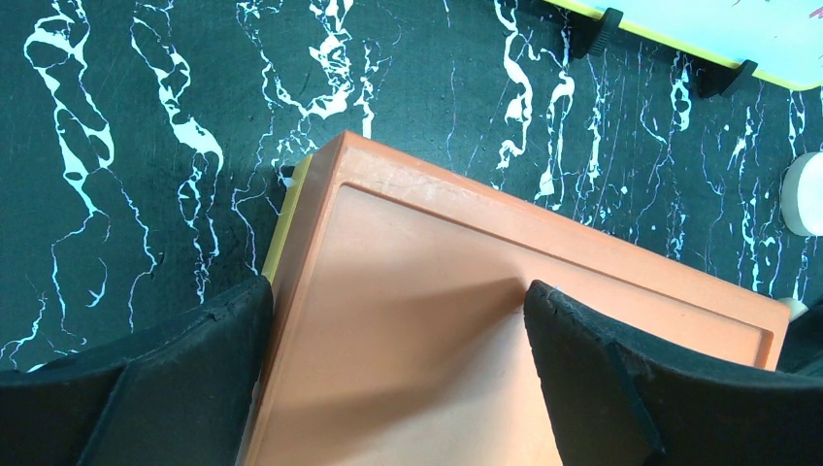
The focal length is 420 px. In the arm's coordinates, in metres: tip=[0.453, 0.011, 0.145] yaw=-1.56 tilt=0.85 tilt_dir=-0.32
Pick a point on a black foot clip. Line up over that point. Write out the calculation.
Black foot clip: pixel (721, 82)
Where the gripper would land: (397, 287)
Offset right in the image ≈ 0.333 m
Offset up in the image ≈ 0.131 m
Image right, in the arm's axes = (cos(yaw), sin(yaw)) = (cos(-1.56), sin(-1.56)) = (0.011, -1.000)
Image up, in the arm's axes = (-sin(yaw), cos(yaw)) = (1.000, 0.011)
Move = offset right × image right + offset up × image up = 0.333 × (0.011, -1.000) + 0.131 × (1.000, 0.011) = (0.135, -0.332) m
Goal = tip + move = (0.453, 0.011) + (0.135, -0.332) = (0.588, -0.321) m
Distance to move = √(0.135² + (-0.332)²) = 0.358 m
Already lined up (within 0.02 m)? 0.358 ≥ 0.02, so no
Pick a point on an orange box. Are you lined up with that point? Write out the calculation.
Orange box: pixel (401, 382)
Where the gripper would land: (397, 287)
Offset right in the image ≈ -0.003 m
Offset up in the image ≈ -0.030 m
Image right, in the arm's axes = (cos(yaw), sin(yaw)) = (cos(-1.56), sin(-1.56)) = (0.011, -1.000)
Image up, in the arm's axes = (-sin(yaw), cos(yaw)) = (1.000, 0.011)
Move = offset right × image right + offset up × image up = -0.003 × (0.011, -1.000) + (-0.030) × (1.000, 0.011) = (-0.030, 0.003) m
Goal = tip + move = (0.453, 0.011) + (-0.030, 0.003) = (0.423, 0.014) m
Distance to move = √((-0.030)² + 0.003²) = 0.030 m
Lined up (within 0.02 m)? 0.030 ≥ 0.02, so no
